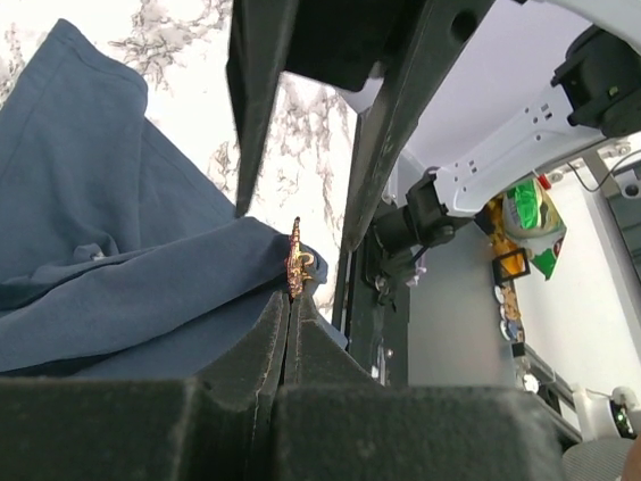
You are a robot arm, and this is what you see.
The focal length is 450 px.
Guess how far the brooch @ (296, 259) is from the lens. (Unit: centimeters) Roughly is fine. 15 centimeters.
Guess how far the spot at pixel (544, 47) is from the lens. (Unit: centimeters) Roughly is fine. 71 centimeters.
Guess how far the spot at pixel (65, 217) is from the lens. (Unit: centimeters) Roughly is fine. 34 centimeters.
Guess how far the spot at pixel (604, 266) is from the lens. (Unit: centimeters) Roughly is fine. 236 centimeters.
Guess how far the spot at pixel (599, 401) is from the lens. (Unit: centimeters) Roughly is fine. 102 centimeters.
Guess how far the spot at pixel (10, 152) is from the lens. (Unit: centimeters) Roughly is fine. 33 centimeters.
